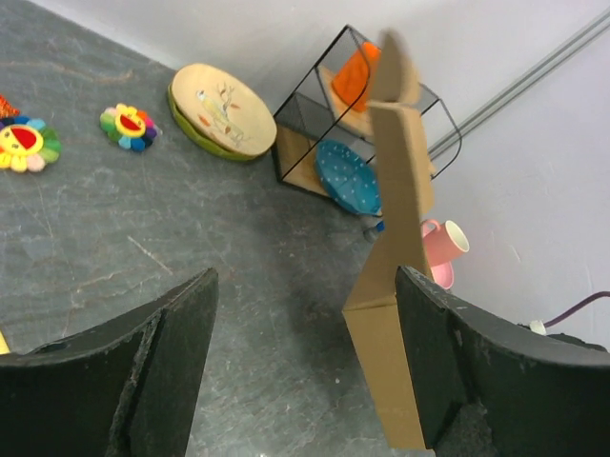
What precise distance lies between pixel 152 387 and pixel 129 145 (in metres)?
0.49

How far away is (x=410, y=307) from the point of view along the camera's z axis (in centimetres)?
12.7

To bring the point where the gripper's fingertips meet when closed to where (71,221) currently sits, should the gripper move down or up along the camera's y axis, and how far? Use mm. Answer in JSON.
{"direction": "up", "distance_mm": 28}

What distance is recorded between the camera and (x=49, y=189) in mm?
409

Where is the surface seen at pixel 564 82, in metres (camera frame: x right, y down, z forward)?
(0.589, -0.342, 0.855)

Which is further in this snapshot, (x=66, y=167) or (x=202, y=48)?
(x=202, y=48)

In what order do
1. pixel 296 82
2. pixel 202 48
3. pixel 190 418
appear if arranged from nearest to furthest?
pixel 190 418 → pixel 202 48 → pixel 296 82

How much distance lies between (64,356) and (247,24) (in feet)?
2.33

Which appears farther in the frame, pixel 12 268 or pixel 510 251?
pixel 510 251

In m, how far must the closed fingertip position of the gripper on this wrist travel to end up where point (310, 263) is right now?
0.48

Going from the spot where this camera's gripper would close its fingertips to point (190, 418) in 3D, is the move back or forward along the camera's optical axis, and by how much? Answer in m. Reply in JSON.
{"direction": "back", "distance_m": 0.035}

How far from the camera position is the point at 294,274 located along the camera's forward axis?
0.59 metres

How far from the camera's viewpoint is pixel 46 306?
0.35 m

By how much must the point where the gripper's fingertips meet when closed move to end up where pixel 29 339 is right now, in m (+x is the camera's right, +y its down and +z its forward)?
(-0.248, 0.079, 0.179)

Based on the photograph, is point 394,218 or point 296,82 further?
point 296,82

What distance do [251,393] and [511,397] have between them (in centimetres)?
42.1

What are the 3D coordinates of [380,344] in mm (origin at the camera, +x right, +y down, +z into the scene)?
(73, 118, 385)

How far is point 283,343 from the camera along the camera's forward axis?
506 millimetres

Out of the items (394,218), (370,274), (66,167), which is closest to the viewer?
(394,218)

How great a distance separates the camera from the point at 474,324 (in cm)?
8.7

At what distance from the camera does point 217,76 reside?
68.5 cm

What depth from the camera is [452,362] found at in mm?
90

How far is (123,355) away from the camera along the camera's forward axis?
0.07m

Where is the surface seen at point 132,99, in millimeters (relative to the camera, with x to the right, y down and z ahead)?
(-269, -198, 560)

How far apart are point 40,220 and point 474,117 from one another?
0.98 metres

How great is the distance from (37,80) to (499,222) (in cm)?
93.0

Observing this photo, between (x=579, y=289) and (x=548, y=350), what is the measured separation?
859 mm
